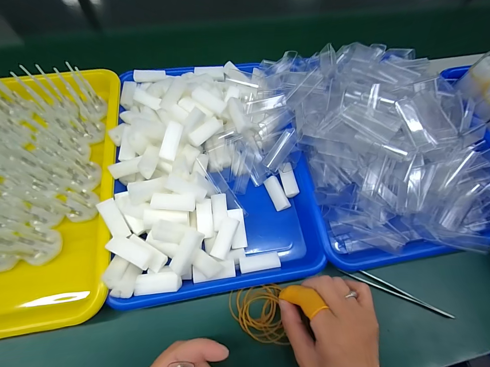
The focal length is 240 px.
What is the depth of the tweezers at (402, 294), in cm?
28.1
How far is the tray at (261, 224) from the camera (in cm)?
30.7
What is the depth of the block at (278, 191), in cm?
31.6
